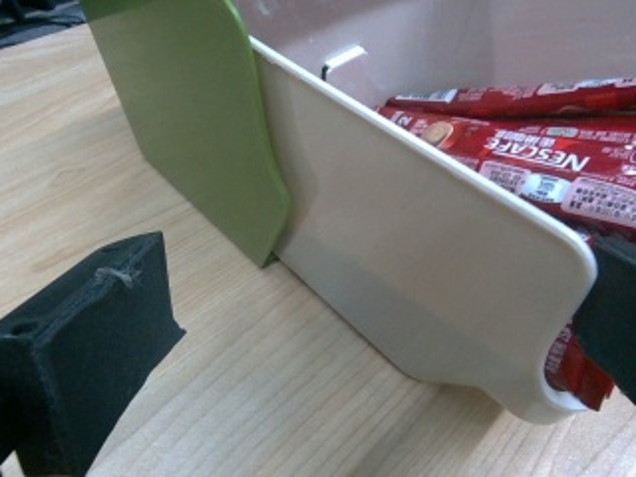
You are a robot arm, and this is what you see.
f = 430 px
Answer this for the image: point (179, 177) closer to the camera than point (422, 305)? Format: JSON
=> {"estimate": false}
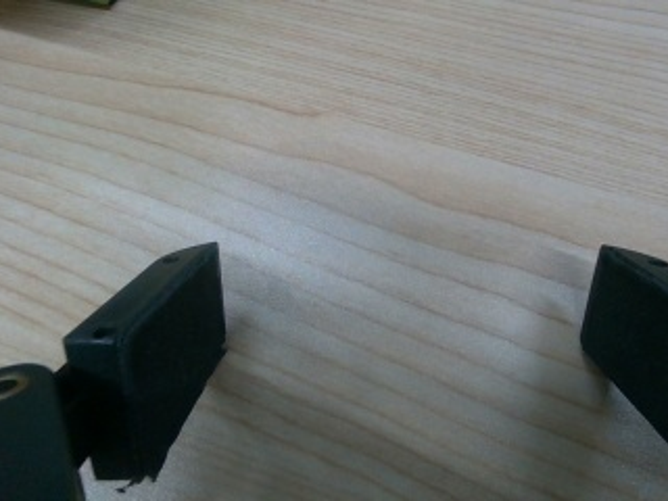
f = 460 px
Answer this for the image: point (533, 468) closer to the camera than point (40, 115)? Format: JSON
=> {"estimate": true}
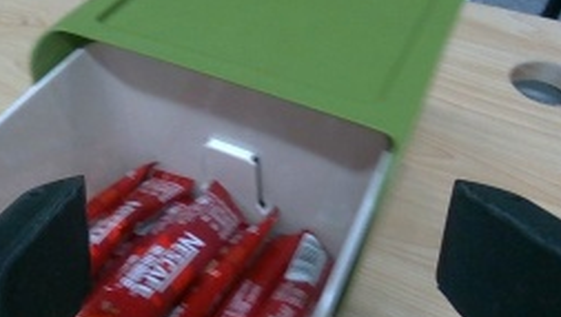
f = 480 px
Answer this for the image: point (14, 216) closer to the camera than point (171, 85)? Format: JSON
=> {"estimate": true}
